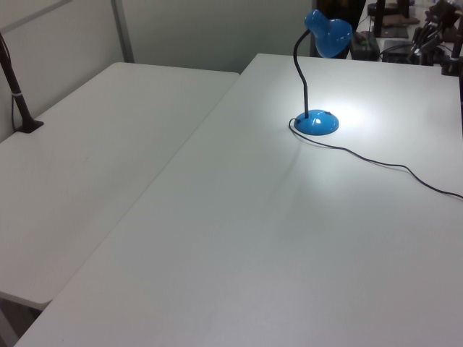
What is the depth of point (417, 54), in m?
1.291
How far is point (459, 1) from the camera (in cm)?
120.7
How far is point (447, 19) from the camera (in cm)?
123.1
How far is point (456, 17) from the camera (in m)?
1.234
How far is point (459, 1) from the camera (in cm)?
120.6
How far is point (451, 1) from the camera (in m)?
1.223
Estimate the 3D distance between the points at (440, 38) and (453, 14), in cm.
7.6
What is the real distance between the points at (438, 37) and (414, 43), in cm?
9.0
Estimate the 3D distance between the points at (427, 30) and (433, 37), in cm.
4.3
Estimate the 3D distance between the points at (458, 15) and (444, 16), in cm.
4.0
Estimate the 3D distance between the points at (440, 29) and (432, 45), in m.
0.047
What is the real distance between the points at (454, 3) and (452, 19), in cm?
4.3
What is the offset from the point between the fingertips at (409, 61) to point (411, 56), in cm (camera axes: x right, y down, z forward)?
-0.1, -0.9, -1.4
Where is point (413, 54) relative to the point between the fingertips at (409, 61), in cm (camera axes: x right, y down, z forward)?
0.4, -1.5, -1.6
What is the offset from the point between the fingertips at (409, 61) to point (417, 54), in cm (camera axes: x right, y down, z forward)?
1.2, -1.3, -2.2
